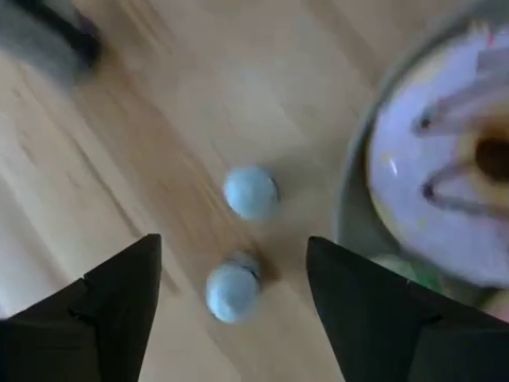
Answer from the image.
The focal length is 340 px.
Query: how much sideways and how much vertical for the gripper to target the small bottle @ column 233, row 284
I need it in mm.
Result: Left 2mm, down 15mm.
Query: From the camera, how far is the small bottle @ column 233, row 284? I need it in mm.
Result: 119mm.
